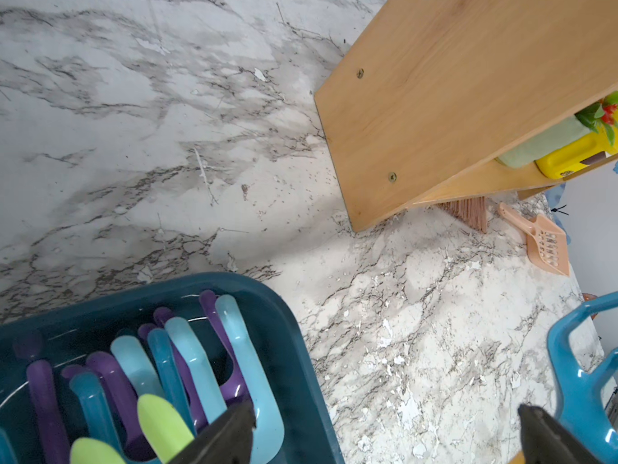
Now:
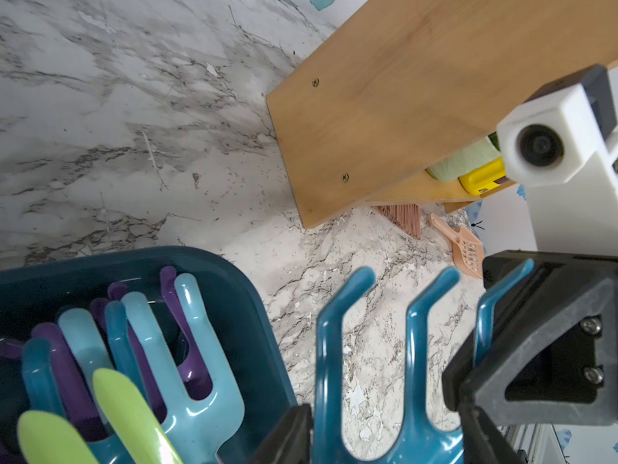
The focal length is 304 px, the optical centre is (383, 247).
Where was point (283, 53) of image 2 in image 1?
[332, 43]
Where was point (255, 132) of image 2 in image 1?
[304, 134]
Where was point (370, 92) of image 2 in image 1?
[417, 78]
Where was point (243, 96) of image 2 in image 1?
[291, 97]
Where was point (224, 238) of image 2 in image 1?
[272, 248]
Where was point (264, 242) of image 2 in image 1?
[312, 249]
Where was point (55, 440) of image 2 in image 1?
out of view
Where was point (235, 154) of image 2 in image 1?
[283, 160]
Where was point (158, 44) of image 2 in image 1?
[208, 57]
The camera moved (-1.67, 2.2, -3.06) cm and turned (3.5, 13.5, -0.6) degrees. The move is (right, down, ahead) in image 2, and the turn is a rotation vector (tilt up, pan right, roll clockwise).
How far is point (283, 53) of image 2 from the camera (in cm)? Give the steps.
Same point in image 1: (332, 43)
Lens distortion: small, but non-square pixels can throw off triangulation
Depth ≈ 38.7 cm
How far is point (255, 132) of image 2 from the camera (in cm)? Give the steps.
Same point in image 1: (304, 134)
Lens distortion: small, but non-square pixels can throw off triangulation
Depth ≈ 32.1 cm
